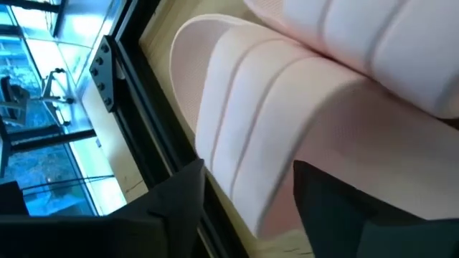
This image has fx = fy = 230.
The gripper's vertical error to the pink slide at (280, 107), expressed in its own frame, is 3.3 cm up.
Compared with the fingertips, the pink slide at (280, 107) sits off to the side by 0.9 cm right.
